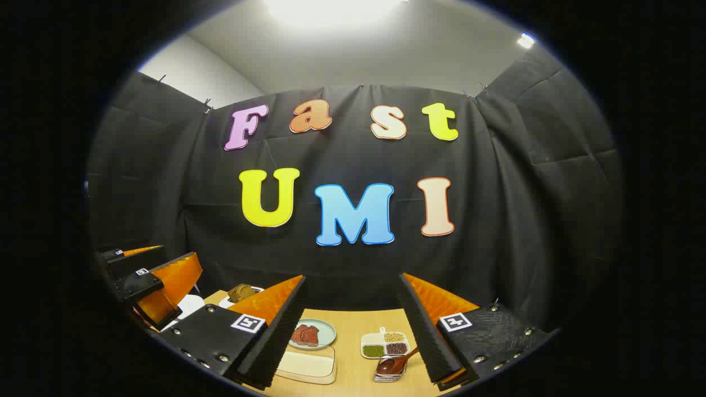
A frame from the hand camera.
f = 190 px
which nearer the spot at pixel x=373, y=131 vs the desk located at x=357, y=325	desk located at x=357, y=325
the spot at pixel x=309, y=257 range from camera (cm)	77
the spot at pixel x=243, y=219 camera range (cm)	79
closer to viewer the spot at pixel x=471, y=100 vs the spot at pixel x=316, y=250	spot at pixel x=316, y=250
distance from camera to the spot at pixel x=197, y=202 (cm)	77
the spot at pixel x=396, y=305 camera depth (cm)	72
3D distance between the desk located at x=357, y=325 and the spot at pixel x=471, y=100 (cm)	164
